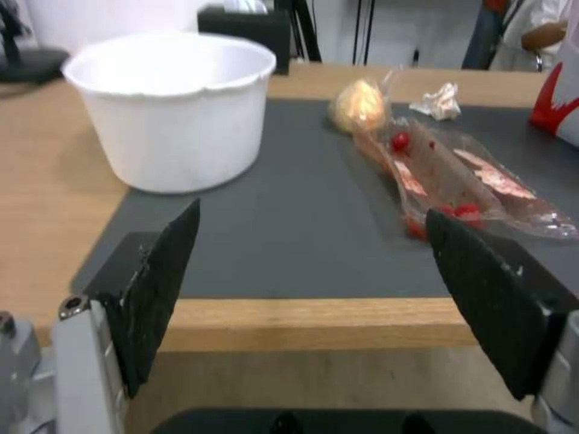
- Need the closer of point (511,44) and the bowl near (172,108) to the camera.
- the bowl near (172,108)
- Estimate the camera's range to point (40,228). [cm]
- 27.7 cm
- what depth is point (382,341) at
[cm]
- 23.2 cm
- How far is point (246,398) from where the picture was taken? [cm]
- 101.7 cm
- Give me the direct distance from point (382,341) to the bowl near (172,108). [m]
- 0.235 m
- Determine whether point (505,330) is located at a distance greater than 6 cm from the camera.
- yes
